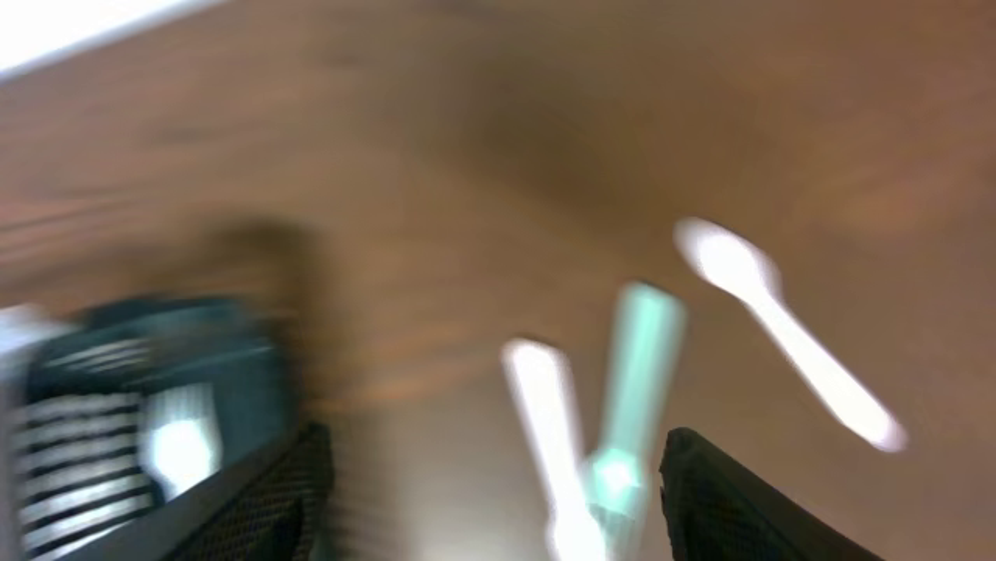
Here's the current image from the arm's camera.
**Question:** Please say whether the white utensil near x=727, y=262 lies to the right of the robot's hand. (yes/no)
**Answer:** yes

**Question:** What's the remaining forward stroke to the white utensil near x=727, y=262? I need it in cm. Just the number.
**Answer:** 23.0

